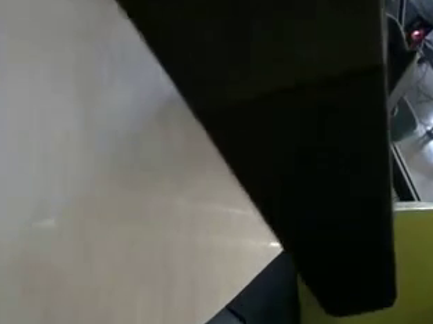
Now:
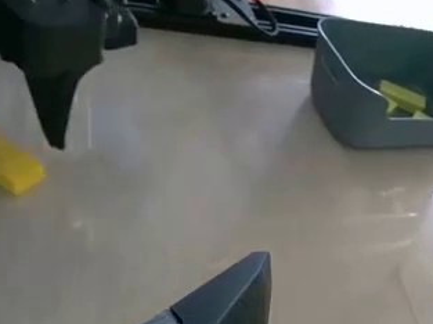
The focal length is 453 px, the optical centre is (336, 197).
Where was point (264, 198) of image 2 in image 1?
[119, 173]
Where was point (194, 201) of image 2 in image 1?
[9, 152]
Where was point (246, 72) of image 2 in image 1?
hidden
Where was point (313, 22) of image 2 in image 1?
out of view
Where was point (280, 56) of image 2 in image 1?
hidden
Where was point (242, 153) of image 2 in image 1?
[103, 105]
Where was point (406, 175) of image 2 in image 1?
hidden
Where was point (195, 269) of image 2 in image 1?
out of view
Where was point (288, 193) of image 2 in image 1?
[153, 173]
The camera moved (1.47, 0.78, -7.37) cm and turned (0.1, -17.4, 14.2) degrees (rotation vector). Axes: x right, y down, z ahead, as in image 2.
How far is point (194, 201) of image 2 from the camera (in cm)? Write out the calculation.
Match in image 1: (9, 152)
Lens distortion: too large to triangulate
Depth by eye ≈ 36.0 cm
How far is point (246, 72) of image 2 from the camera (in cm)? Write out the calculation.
Match in image 1: hidden, so can't triangulate
Depth by eye ≈ 51.0 cm
